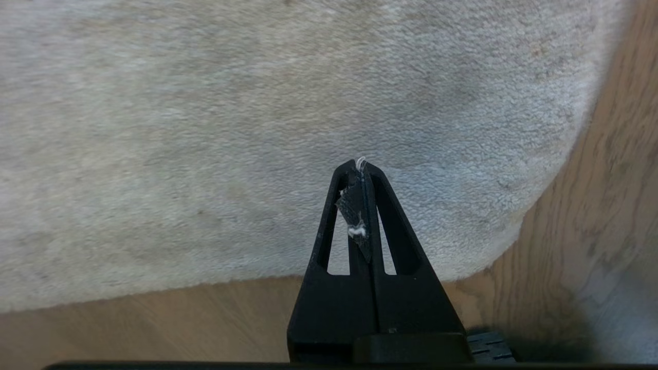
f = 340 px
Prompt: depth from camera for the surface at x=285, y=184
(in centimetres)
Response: 32.1 cm.

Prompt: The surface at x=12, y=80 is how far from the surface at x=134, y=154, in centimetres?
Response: 9.3 cm.

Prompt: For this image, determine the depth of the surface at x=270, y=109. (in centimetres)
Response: 27.5 cm.

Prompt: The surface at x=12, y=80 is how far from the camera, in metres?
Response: 0.246 m.

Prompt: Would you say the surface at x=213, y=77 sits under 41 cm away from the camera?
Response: Yes.

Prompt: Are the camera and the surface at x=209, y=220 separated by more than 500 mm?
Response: No.

